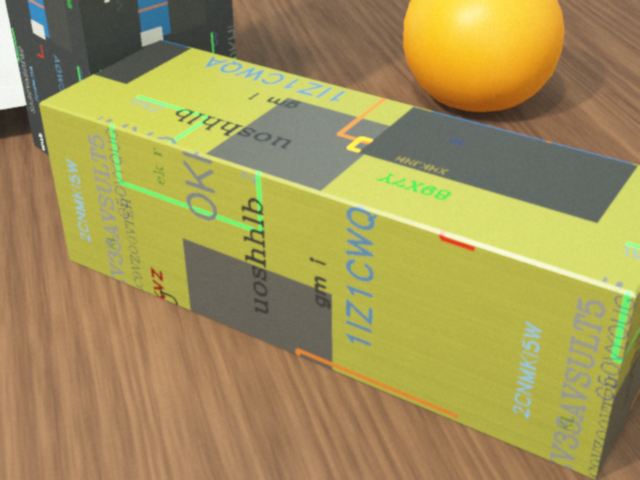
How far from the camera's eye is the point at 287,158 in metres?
0.300

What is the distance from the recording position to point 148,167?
1.048 feet

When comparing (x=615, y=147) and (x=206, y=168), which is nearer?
(x=206, y=168)

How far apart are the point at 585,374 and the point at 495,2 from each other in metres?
0.218

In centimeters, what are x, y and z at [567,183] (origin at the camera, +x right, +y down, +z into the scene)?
(7.4, -1.7, 28.5)

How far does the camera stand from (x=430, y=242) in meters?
0.269

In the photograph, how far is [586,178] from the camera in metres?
0.288

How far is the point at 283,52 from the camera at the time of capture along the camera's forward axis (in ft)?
1.759

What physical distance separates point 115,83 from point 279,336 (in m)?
0.109

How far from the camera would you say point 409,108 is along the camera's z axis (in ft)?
1.073

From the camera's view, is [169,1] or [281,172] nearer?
[281,172]

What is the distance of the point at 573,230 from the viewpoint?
26.5cm

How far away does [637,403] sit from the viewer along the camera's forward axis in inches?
12.04

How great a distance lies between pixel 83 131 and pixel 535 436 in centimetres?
17.9

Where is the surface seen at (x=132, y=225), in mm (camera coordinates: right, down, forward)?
(-66, -5, 340)

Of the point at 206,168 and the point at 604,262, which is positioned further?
the point at 206,168

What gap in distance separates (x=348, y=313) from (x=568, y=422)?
0.074m
